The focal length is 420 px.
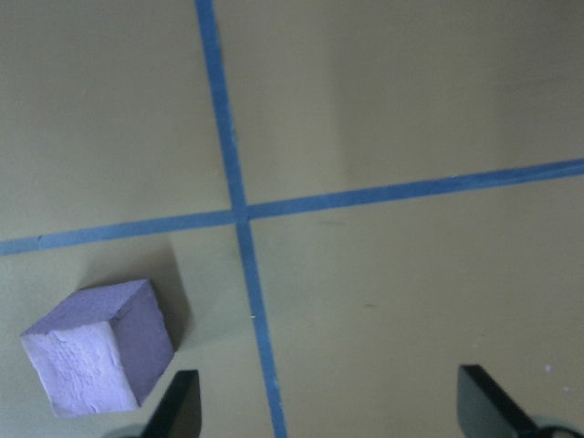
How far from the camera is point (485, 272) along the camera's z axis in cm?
27.5

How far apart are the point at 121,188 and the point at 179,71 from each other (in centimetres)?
8.3

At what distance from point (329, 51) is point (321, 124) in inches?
1.61

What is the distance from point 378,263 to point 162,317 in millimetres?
154

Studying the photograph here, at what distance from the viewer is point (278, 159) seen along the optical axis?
26.0cm

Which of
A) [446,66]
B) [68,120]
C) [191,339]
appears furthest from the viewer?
[191,339]

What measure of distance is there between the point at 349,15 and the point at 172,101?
114 millimetres

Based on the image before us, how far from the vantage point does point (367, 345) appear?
0.297m

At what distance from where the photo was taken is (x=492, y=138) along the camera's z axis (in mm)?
250

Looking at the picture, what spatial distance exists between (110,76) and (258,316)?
0.180 metres

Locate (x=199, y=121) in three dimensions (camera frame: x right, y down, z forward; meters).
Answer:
(-0.058, -0.059, 0.256)

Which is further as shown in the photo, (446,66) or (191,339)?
(191,339)

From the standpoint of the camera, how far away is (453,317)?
11.29 inches

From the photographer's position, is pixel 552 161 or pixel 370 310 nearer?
pixel 552 161

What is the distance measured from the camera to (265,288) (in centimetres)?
28.8

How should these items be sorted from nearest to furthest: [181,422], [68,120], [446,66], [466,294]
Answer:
[181,422]
[446,66]
[68,120]
[466,294]

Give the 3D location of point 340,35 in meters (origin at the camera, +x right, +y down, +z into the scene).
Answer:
(0.025, -0.103, 0.237)

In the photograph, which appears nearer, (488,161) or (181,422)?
(181,422)

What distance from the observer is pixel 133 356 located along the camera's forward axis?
0.829 feet

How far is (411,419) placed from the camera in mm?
314

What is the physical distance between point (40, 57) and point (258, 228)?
165 mm

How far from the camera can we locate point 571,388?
0.980 feet

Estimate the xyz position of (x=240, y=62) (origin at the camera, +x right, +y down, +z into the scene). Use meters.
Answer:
(-0.032, -0.090, 0.244)
